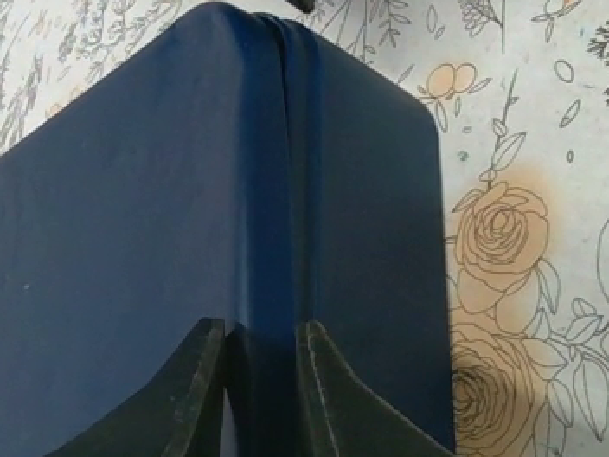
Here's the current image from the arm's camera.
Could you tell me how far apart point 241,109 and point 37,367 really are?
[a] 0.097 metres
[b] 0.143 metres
a
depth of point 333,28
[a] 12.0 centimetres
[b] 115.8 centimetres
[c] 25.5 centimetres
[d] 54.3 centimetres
c
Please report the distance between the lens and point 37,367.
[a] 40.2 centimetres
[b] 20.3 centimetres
b
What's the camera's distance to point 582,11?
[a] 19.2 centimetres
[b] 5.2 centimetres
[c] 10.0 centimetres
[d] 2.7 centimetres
a
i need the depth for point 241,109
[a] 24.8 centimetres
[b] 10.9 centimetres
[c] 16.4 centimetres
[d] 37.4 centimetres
c
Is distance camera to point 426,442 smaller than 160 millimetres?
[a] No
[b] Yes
b
